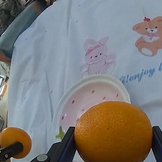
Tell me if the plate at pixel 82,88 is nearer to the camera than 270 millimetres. Nope
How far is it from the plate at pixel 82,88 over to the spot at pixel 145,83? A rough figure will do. Approximately 155 millimetres
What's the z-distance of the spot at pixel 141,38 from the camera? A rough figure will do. Approximately 330 millimetres
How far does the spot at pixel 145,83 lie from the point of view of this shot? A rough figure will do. Approximately 267 millimetres
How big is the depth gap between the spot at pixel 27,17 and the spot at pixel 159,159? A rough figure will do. Approximately 660 millimetres
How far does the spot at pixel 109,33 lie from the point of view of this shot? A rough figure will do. Approximately 416 millimetres
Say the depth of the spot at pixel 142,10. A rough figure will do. Approximately 379 millimetres
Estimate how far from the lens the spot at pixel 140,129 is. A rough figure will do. Approximately 83 millimetres
